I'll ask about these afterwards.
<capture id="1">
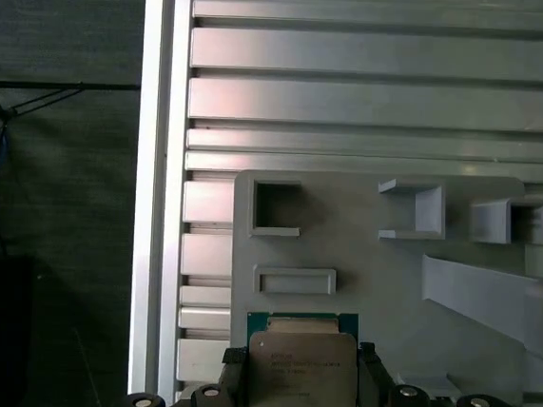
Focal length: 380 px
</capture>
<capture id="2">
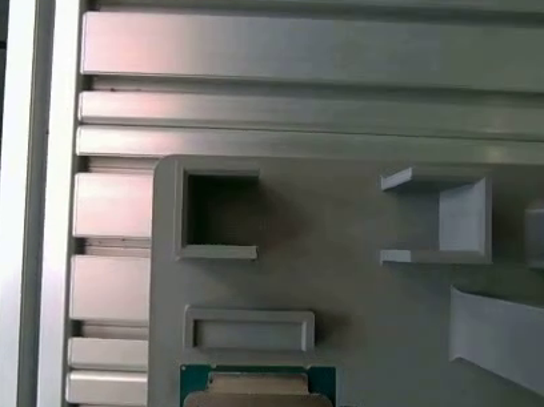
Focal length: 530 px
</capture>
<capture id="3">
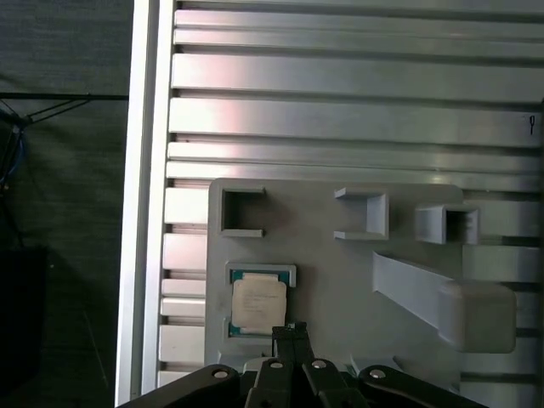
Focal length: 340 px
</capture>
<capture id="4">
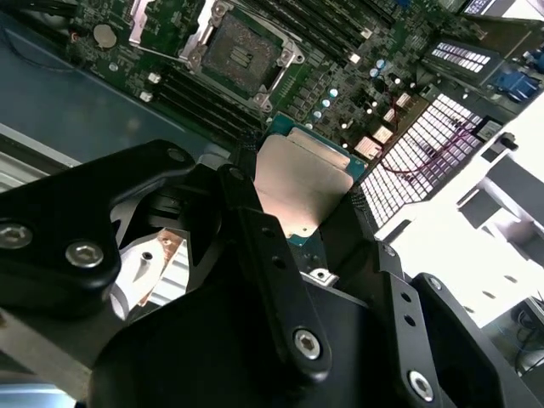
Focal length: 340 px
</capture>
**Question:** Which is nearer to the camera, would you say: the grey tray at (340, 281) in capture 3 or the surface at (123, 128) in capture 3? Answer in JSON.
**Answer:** {"value": "grey tray at (340, 281) in capture 3"}

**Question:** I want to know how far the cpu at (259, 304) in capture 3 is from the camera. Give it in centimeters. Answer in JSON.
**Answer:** {"value_cm": 26.9}

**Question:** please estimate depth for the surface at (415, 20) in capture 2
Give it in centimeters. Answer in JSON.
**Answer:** {"value_cm": 27.2}

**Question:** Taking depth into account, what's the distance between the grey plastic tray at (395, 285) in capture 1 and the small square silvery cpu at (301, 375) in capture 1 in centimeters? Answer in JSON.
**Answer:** {"value_cm": 15.3}

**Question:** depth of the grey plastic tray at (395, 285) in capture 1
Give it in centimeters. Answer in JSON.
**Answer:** {"value_cm": 27.5}

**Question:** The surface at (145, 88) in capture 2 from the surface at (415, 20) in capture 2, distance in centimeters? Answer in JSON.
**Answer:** {"value_cm": 13.7}

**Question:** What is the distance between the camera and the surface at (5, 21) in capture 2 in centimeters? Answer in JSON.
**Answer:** {"value_cm": 111.1}

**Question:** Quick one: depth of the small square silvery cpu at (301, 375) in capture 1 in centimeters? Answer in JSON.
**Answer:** {"value_cm": 14.5}

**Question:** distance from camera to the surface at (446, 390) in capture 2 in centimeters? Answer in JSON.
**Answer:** {"value_cm": 25.1}

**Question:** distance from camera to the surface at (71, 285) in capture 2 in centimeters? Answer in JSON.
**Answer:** {"value_cm": 24.7}

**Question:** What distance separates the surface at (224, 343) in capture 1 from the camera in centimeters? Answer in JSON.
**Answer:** {"value_cm": 28.0}

